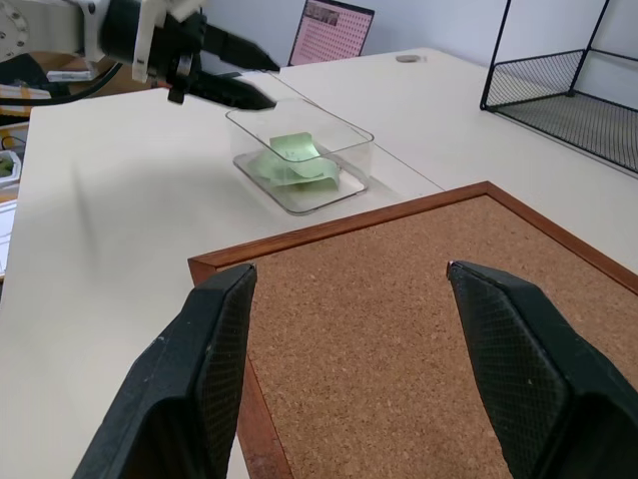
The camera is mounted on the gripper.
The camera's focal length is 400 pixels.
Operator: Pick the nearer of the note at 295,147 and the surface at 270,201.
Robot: the surface at 270,201
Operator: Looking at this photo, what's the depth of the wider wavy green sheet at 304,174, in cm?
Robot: 36.2 cm
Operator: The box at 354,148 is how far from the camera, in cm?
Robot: 36.9 cm
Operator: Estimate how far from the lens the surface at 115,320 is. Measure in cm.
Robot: 25.3 cm
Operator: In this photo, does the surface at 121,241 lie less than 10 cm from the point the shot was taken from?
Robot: no
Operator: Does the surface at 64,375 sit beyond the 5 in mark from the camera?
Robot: yes
